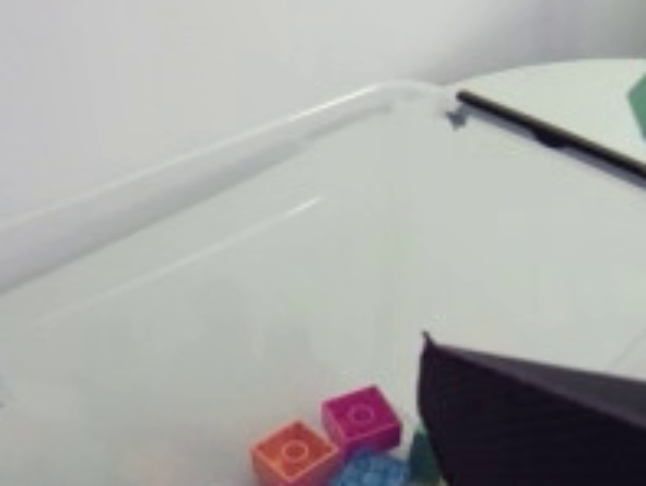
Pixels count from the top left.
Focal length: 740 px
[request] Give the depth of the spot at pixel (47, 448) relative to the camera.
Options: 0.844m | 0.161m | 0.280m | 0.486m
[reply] 0.280m
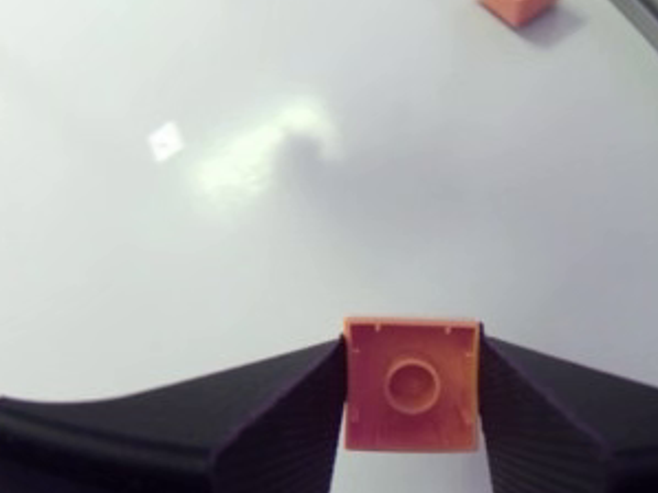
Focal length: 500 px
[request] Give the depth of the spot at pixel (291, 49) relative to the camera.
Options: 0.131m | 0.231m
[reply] 0.231m
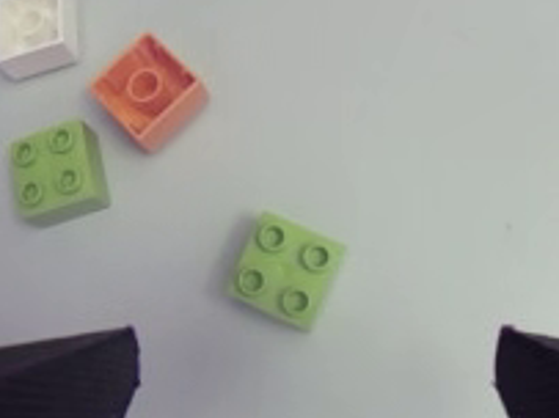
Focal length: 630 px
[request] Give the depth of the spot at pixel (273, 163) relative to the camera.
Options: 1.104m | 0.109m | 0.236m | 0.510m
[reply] 0.236m
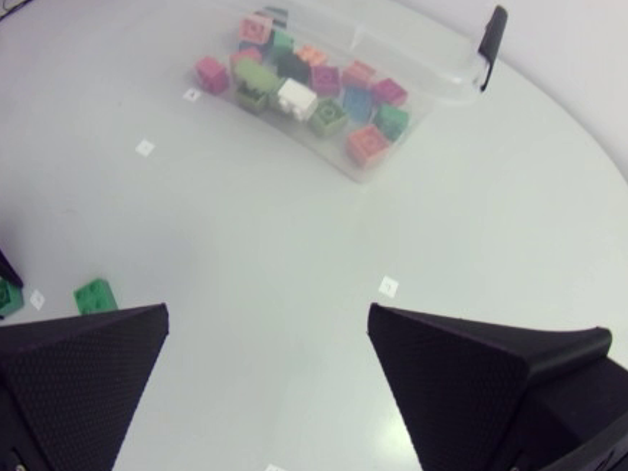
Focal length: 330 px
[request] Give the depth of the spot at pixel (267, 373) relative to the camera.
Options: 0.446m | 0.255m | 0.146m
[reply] 0.255m
